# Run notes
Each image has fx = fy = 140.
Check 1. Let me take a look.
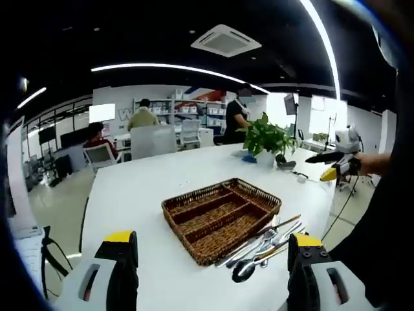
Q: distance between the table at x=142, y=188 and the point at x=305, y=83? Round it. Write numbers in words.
Eighteen feet
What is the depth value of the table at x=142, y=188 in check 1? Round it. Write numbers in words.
Two feet
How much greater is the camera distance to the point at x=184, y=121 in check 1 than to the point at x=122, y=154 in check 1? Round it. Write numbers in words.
Three feet
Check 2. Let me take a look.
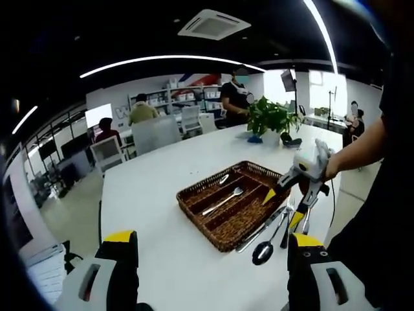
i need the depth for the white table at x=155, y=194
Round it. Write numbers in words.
Two feet
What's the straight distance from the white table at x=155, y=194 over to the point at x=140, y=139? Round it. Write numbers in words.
Three feet
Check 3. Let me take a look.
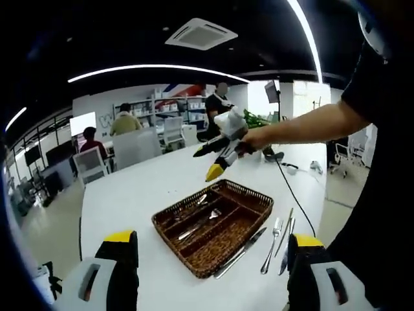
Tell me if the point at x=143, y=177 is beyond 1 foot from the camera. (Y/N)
Y
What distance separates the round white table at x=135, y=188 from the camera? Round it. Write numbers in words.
Two feet
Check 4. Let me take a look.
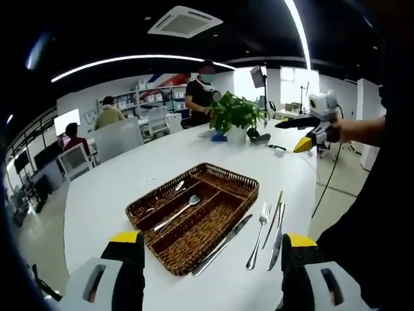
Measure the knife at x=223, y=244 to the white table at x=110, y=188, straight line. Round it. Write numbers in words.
Two feet
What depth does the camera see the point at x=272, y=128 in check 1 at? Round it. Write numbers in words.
Three feet
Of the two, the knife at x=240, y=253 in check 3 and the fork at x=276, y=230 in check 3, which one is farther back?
The fork
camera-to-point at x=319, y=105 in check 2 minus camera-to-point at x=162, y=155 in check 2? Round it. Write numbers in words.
Nine feet
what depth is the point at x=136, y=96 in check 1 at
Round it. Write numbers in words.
Fourteen feet
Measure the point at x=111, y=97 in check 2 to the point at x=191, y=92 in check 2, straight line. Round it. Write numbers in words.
Eleven feet
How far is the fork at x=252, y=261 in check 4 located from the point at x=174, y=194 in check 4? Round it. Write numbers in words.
One foot
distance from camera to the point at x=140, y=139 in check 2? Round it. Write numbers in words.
Four feet
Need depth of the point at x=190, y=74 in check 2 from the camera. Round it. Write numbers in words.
Sixteen feet
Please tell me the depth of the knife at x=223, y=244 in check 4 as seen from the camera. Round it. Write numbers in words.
One foot
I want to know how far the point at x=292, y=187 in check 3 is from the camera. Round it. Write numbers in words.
Two feet
